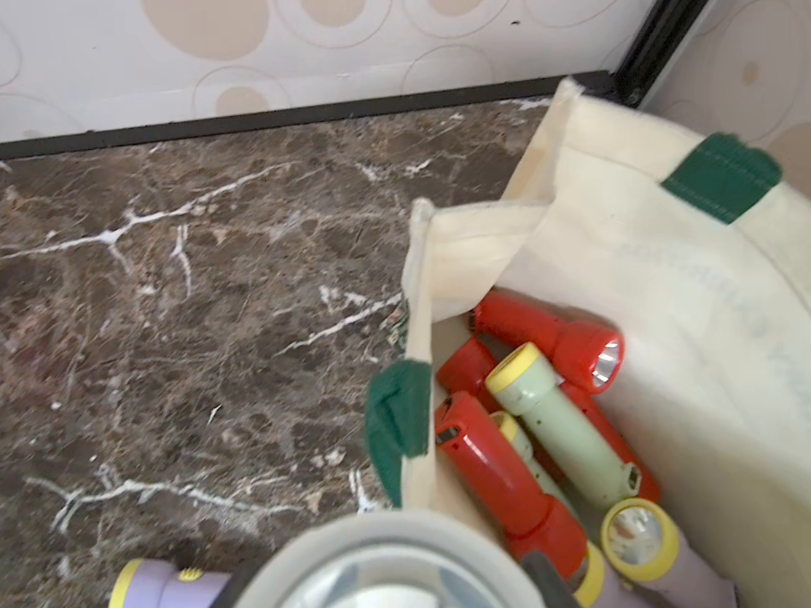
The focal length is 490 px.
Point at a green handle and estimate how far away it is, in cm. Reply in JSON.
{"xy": [401, 388], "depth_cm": 20.3}
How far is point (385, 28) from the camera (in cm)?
46.9
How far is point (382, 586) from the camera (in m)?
0.069
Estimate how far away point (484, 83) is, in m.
0.542
